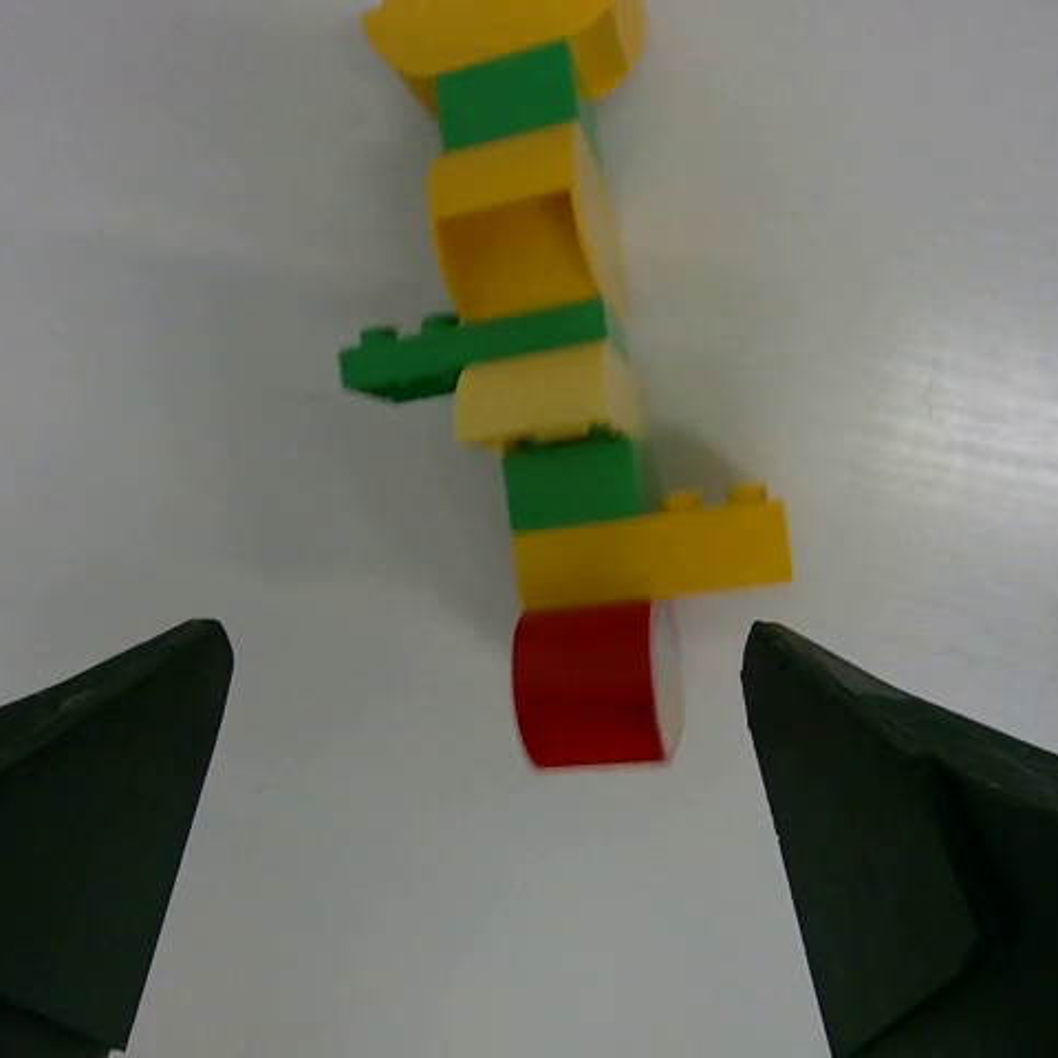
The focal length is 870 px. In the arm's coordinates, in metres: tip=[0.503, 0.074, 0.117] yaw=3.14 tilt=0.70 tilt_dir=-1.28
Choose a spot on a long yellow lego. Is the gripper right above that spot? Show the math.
Long yellow lego: at (693, 549)
Going straight down, the gripper lands at: (550, 557)
Error right in the picture ≈ 0.033 m
Error up in the picture ≈ 0.003 m
Picture right, in the arm's axes = (cos(yaw), sin(yaw)) = (cos(3.14), sin(3.14)) = (-1.000, 0.002)
Picture up, in the arm's axes = (-sin(yaw), cos(yaw)) = (-0.002, -1.000)
Move = error right × picture right + error up × picture up = 0.033 × (-1.000, 0.002) + 0.003 × (-0.002, -1.000) = (-0.033, -0.003) m
Target = tip + move = (0.503, 0.074) + (-0.033, -0.003) = (0.470, 0.071) m
Distance to move = √((-0.033)² + (-0.003)²) = 0.033 m
Lined up (within 0.02 m)? 0.033 ≥ 0.02, so no
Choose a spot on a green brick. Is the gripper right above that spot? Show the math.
Green brick: at (505, 98)
Going straight down, the gripper lands at: (550, 557)
Error right in the picture ≈ -0.011 m
Error up in the picture ≈ 0.102 m
Picture right, in the arm's axes = (cos(yaw), sin(yaw)) = (cos(3.14), sin(3.14)) = (-1.000, 0.002)
Picture up, in the arm's axes = (-sin(yaw), cos(yaw)) = (-0.002, -1.000)
Move = error right × picture right + error up × picture up = -0.011 × (-1.000, 0.002) + 0.102 × (-0.002, -1.000) = (0.011, -0.102) m
Target = tip + move = (0.503, 0.074) + (0.011, -0.102) = (0.514, -0.028) m
Distance to move = √(0.011² + (-0.102)²) = 0.103 m
Lined up (within 0.02 m)? 0.103 ≥ 0.02, so no
